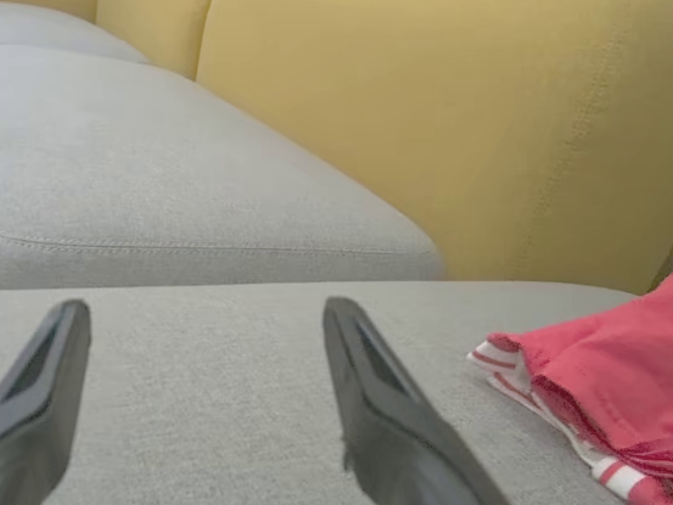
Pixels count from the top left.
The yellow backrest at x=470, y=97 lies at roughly 0.82 metres from the camera.
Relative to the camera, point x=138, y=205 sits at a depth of 0.55 metres.
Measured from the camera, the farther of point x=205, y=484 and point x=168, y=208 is point x=168, y=208.
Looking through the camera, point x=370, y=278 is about 0.66 metres away.
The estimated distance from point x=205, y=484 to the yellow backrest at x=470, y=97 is 0.70 metres.
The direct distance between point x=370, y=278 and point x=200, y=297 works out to 0.30 metres.
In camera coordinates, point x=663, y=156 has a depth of 0.79 metres.
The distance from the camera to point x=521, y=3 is 0.79 metres.
